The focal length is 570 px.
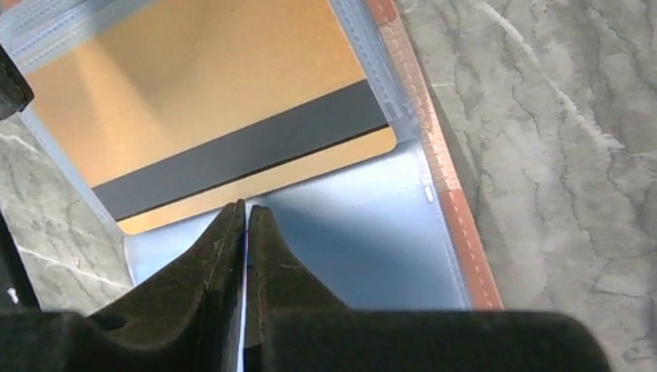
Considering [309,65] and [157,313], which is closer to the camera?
[157,313]

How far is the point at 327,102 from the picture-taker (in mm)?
130

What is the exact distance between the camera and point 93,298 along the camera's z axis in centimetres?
20.2

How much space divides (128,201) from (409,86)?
82mm

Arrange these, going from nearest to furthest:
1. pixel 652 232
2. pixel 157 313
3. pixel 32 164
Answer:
pixel 157 313, pixel 652 232, pixel 32 164

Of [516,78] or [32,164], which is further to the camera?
[32,164]

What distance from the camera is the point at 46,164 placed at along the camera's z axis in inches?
7.16

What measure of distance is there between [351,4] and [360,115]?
0.97 inches

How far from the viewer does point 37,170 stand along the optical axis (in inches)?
7.25

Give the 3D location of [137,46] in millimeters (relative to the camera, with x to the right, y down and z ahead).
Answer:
(-45, -33, 129)

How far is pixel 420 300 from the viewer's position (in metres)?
0.152

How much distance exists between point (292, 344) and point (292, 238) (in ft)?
0.394

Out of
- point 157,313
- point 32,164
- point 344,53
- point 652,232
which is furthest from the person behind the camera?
point 32,164

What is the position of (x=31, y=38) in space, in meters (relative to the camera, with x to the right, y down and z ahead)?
(-0.076, -0.038, 0.137)

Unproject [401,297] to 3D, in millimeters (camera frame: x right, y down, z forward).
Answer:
(18, 29, 153)

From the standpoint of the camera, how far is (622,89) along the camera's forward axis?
5.16 inches

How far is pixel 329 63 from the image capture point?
12.4 cm

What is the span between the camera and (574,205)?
0.144 m

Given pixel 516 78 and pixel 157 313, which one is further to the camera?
pixel 516 78

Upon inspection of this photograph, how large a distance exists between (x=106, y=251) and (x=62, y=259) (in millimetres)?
21

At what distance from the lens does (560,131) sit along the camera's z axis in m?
0.138

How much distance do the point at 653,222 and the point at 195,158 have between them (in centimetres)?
11.0

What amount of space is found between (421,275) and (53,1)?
4.58 inches
